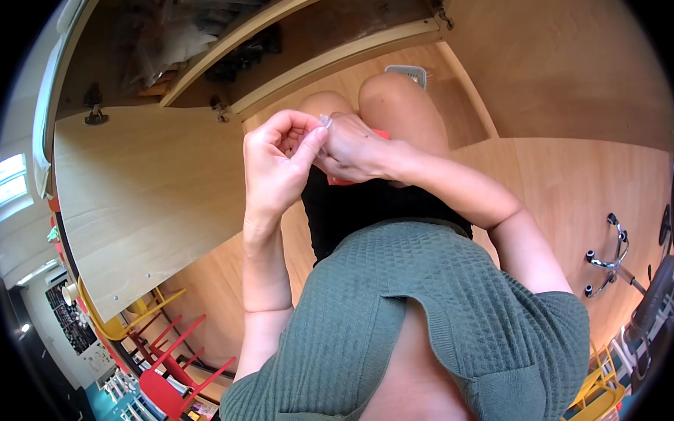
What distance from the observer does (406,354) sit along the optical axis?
0.514 ft

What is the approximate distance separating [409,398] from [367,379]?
1.43 inches

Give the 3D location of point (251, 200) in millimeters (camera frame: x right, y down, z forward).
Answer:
(-86, -10, 219)

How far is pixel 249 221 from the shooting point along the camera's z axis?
230mm

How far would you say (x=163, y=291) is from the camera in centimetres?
119.3

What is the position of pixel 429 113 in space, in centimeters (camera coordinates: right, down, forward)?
(15.4, -16.2, 33.6)

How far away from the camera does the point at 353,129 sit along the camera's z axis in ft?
0.86

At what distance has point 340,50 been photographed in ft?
1.97

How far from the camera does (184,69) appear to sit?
362 mm

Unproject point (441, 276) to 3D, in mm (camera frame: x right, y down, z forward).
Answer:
(106, 67, 209)

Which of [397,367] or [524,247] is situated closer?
[397,367]

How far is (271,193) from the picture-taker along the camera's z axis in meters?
0.21

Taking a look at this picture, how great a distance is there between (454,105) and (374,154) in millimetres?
579

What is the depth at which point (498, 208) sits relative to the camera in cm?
24.8

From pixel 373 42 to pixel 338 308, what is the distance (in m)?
0.74

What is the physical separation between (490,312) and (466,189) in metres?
0.16

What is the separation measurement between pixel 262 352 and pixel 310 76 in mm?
763

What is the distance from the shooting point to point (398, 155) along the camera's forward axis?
0.26 meters

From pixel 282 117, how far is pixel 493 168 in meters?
0.72
